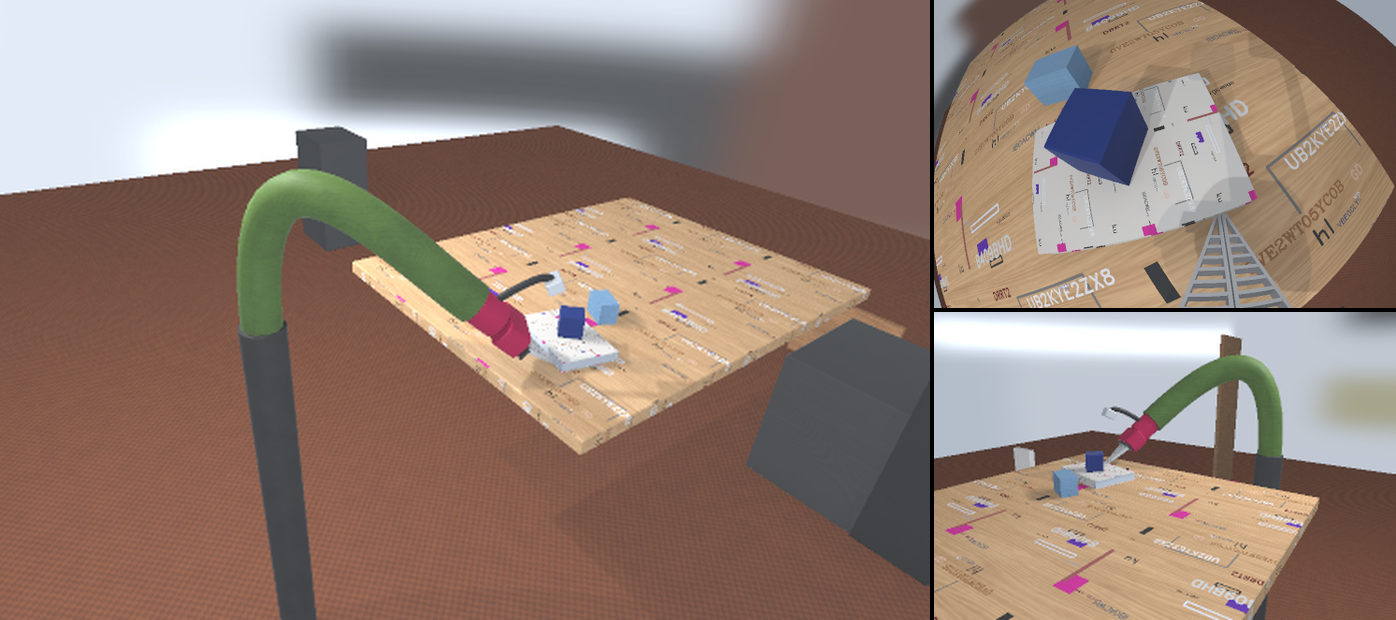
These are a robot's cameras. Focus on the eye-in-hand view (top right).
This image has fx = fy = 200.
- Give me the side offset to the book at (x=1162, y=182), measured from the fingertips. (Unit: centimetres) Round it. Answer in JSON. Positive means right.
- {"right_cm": -4}
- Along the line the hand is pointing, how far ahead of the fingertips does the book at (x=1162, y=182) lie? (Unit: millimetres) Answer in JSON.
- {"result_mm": 10}
